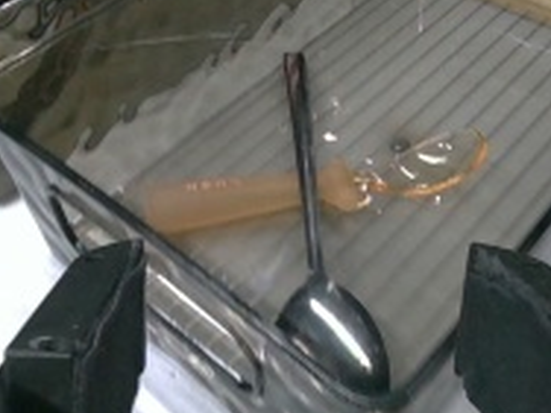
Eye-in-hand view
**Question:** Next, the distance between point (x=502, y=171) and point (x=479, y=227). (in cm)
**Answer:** Roughly 3.1 cm.

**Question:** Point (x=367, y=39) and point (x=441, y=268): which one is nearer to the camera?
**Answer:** Point (x=441, y=268).

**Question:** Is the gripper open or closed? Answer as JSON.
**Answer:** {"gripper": "open"}

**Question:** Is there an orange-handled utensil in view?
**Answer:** Yes, an orange-handled utensil is in view.

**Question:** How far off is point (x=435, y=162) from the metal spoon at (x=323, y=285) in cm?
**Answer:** Roughly 8.6 cm.

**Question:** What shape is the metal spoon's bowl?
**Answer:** The spoon's bowl is oval.

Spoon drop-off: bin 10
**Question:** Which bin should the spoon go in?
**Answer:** Bin 10

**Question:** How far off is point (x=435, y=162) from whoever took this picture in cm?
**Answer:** Roughly 26.0 cm.

